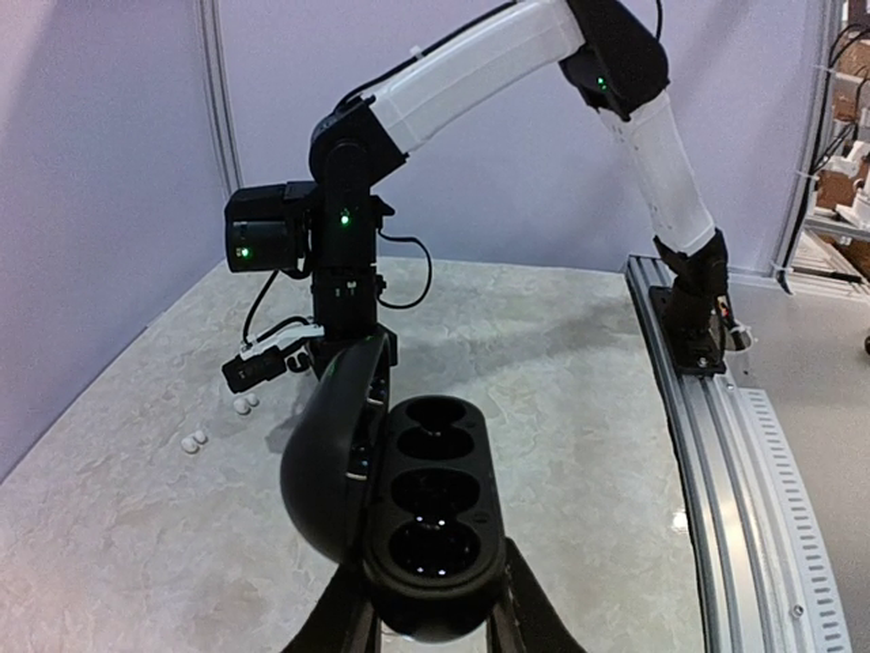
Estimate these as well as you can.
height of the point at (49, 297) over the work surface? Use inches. ~5.0 inches.
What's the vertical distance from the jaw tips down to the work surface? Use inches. ~9.4 inches.
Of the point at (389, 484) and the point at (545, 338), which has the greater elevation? The point at (389, 484).
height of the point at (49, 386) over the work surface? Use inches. ~1.2 inches.
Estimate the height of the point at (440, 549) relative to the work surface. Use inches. ~10.2 inches.
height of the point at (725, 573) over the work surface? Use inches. ~0.0 inches.
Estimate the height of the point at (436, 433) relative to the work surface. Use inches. ~10.0 inches.
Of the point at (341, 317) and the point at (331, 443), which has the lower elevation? The point at (341, 317).
